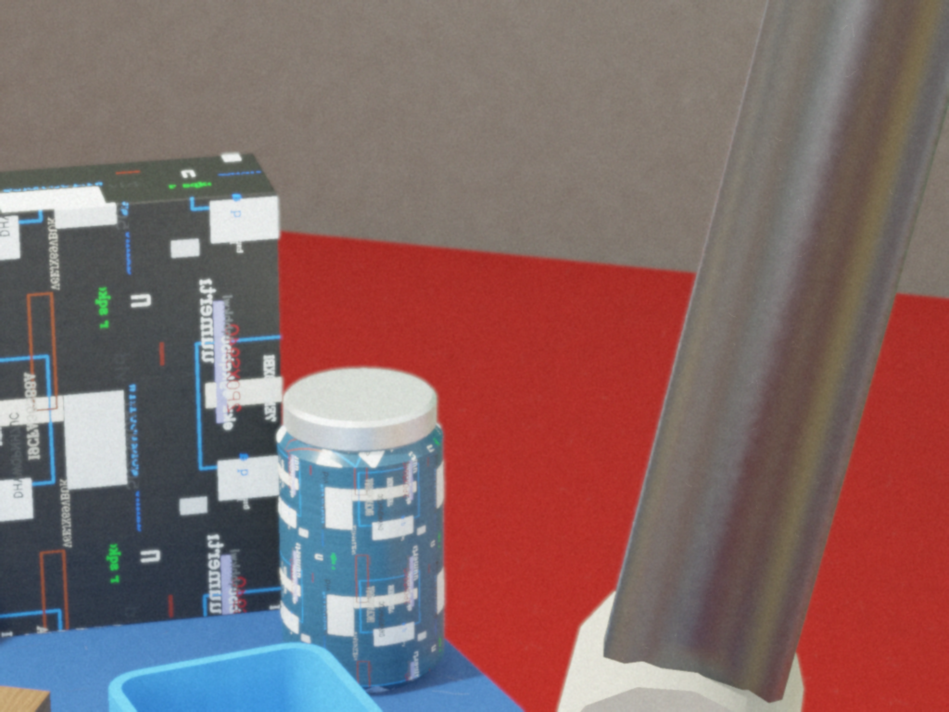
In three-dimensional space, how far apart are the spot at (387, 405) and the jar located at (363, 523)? 0.05 m.
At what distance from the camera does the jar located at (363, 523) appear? 1.56 m.
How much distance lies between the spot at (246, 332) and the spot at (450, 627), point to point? 1.46 m.
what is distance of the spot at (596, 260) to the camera 3.97 m.
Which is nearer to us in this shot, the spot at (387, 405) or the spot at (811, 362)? The spot at (811, 362).
